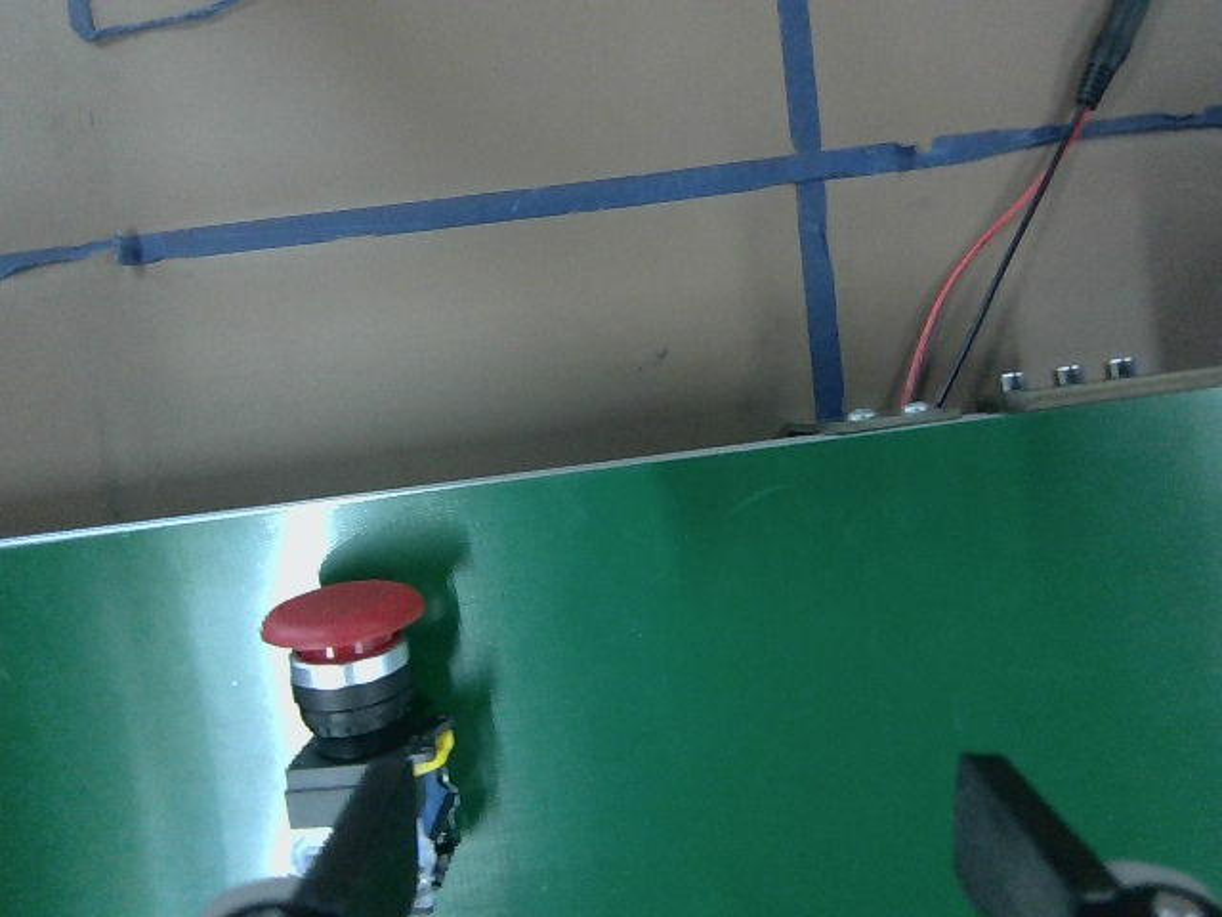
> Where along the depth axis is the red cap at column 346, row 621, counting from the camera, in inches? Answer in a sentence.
In camera coordinates, the red cap at column 346, row 621 has a depth of 8.7 in.
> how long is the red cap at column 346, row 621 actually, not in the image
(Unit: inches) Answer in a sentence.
Physically, the red cap at column 346, row 621 is about 1.5 in in length.
